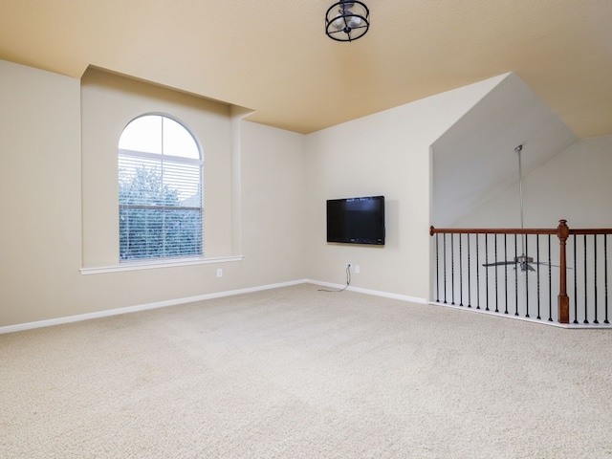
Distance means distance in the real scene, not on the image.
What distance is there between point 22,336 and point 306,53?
152 inches

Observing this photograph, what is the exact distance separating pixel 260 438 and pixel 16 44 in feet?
12.5

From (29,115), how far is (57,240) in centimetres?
132

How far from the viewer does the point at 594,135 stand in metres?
5.77

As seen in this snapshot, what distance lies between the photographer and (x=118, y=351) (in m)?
2.75

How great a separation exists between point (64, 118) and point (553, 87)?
5.60 metres

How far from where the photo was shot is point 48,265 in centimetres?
346

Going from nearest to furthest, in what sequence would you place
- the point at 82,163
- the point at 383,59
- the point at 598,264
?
the point at 383,59
the point at 82,163
the point at 598,264

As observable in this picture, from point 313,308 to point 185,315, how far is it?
1.55m

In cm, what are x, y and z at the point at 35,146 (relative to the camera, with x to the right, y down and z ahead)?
(-281, -86, 340)

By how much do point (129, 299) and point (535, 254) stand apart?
6950mm

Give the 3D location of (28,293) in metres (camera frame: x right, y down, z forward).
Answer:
(-2.86, 0.66, 3.36)

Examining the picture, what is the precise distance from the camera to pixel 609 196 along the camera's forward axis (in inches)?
221

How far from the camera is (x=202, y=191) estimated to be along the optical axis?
16.3ft

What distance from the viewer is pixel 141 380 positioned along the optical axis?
88.1 inches

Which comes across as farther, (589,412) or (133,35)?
(133,35)

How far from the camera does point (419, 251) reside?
436cm

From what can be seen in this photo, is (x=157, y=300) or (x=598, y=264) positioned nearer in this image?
(x=157, y=300)

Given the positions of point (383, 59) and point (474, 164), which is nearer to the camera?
point (383, 59)

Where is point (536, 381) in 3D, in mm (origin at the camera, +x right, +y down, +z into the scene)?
(1527, 1002, 2158)

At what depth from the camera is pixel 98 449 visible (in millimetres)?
1537

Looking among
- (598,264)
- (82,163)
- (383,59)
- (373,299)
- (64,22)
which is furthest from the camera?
(598,264)

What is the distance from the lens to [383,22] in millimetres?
2615
